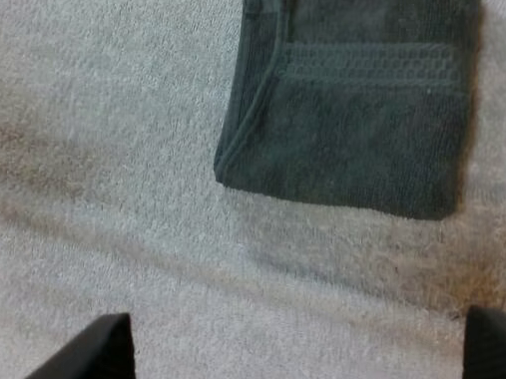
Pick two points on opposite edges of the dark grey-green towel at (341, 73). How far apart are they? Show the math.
Physical span ~ 14.6 cm
Edges: (238, 59), (469, 92)
Span in the image = sqrt((469 - 238)**2 + (92 - 59)**2) = 233 px
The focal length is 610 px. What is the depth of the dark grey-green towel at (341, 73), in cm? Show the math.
Depth = focal length * physical span / span in the image = 610 * 14.6 / 233 = 38.2 cm
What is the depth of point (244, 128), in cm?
38.6
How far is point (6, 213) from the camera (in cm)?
46.4
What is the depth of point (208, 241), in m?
0.40
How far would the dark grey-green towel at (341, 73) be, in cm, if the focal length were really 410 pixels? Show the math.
Depth = focal length * physical span / span in the image = 410 * 14.6 / 233 = 25.7 cm
